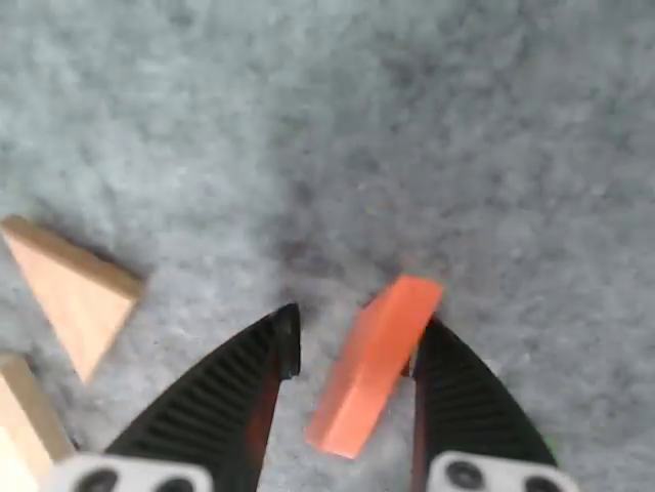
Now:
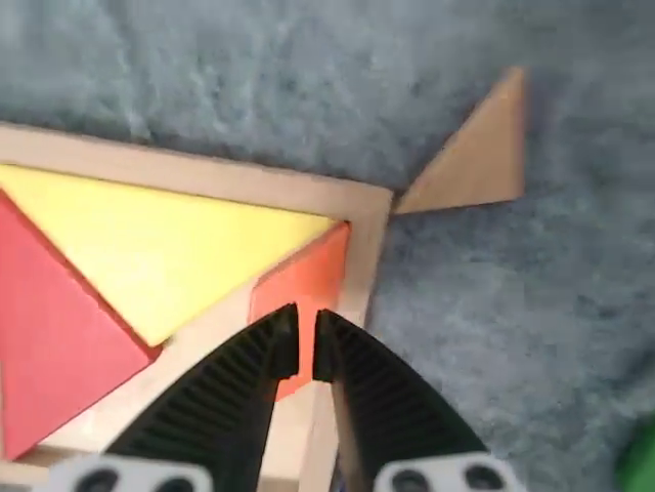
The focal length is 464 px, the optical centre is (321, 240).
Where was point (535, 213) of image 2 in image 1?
[162, 321]
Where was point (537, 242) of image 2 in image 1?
[184, 344]
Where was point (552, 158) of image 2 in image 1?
[137, 270]
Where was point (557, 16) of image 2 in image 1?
[34, 144]
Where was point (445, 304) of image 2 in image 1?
hidden
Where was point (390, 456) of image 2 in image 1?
on the gripper
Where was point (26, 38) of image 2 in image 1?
out of view
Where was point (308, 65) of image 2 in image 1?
out of view
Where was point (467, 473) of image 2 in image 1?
on the gripper
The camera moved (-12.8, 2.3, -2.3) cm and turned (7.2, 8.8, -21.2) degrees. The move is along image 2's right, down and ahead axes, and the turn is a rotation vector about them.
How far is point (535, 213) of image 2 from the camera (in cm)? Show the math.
In image 1: (162, 321)
Lens distortion: small
With the camera's turn undone = (162, 321) rotated by (-7.2, -8.8, 21.2) degrees = (42, 306)
Shift in x = 42 - 535 = -493 px
Pixels from centre = 42 - 321 = -279 px
Depth = (focal length · move right - pixels from centre · move ahead) / shift = (464 · (-12.8) - (-279) · (-2.3)) / (-493) = (-5939.2 - 641.7) / (-493) = -6580.9 / (-493) = 13.3 cm
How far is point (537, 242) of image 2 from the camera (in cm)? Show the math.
In image 1: (184, 344)
Lens distortion: small
With the camera's turn undone = (184, 344) rotated by (-7.2, -8.8, 21.2) degrees = (55, 338)
Shift in x = 55 - 537 = -482 px
Pixels from centre = 55 - 321 = -266 px
Depth = (focal length · move right - pixels from centre · move ahead) / shift = (464 · (-12.8) - (-266) · (-2.3)) / (-482) = (-5939.2 - 611.8) / (-482) = -6551 / (-482) = 13.6 cm
